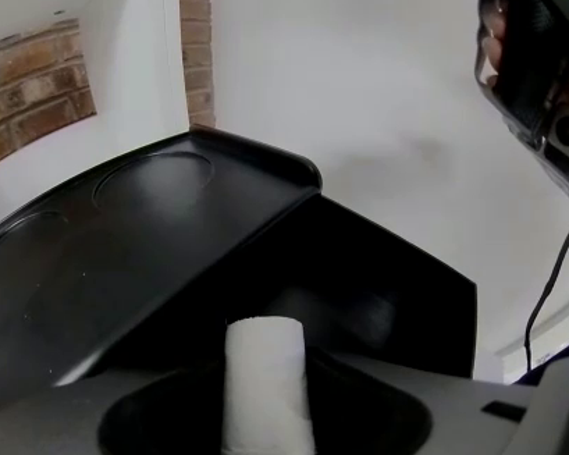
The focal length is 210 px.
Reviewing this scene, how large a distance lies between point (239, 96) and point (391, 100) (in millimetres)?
369

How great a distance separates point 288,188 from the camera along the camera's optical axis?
0.133 meters

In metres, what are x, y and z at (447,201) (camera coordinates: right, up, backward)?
(0.329, 0.057, -0.373)

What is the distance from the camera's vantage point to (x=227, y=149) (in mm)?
165

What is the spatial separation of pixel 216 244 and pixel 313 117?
17.47 inches

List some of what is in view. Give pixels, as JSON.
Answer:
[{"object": "cable", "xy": [554, 277]}]

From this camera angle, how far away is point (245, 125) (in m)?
0.551

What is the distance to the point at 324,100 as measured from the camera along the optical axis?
1.346 feet

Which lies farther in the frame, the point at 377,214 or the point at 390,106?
the point at 377,214

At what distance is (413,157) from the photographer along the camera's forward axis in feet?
1.226

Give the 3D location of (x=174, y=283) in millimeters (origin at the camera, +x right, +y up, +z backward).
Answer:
(-43, -22, -74)

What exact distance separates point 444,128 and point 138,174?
447mm

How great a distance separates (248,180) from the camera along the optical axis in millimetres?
135

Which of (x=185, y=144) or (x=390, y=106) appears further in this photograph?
(x=390, y=106)

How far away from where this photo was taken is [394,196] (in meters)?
0.436

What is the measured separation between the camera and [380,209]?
470 millimetres

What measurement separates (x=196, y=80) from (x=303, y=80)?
0.291 meters

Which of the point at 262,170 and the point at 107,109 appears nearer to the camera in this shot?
the point at 262,170
